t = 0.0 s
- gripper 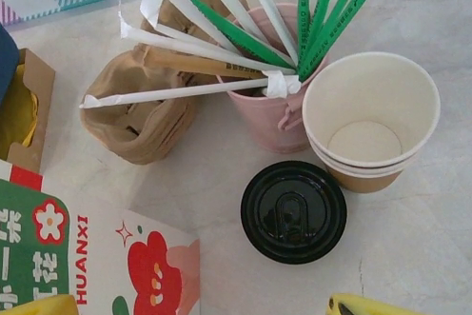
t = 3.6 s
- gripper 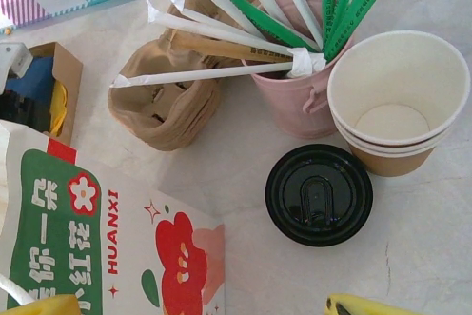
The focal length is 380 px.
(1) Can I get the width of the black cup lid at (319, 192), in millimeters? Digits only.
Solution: 91
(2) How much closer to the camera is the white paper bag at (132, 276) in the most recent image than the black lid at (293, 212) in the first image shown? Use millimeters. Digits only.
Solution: 109
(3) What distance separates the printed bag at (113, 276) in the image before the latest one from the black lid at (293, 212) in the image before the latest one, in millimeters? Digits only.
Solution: 177
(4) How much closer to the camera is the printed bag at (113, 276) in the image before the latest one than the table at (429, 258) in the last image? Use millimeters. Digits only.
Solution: 77
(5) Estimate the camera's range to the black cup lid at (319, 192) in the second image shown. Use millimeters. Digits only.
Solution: 342
